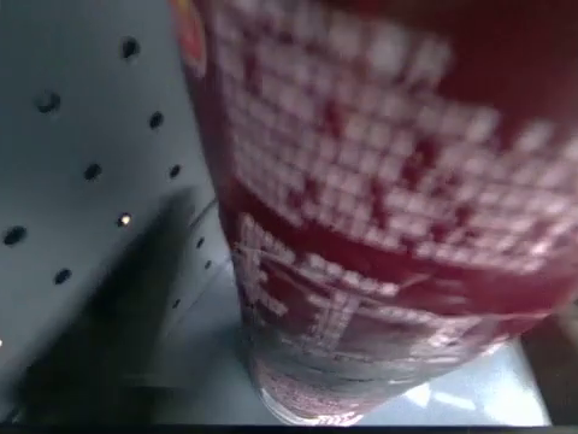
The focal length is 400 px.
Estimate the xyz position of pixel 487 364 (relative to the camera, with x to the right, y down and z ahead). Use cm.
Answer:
(9.9, 7.4, 19.3)

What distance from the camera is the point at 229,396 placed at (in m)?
0.175

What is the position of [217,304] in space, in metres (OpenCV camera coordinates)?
(-0.035, 0.043, 0.197)

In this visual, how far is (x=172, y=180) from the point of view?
0.158m

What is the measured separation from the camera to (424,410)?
0.582 ft

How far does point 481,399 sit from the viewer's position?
0.183 m

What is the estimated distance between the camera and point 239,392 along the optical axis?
0.176m

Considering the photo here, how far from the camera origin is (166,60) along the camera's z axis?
128mm

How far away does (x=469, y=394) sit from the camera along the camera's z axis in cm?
18.4

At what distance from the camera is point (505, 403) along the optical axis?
183 millimetres

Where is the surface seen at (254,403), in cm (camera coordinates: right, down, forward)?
(-1.5, 8.3, 17.5)

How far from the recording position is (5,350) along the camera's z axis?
0.123m
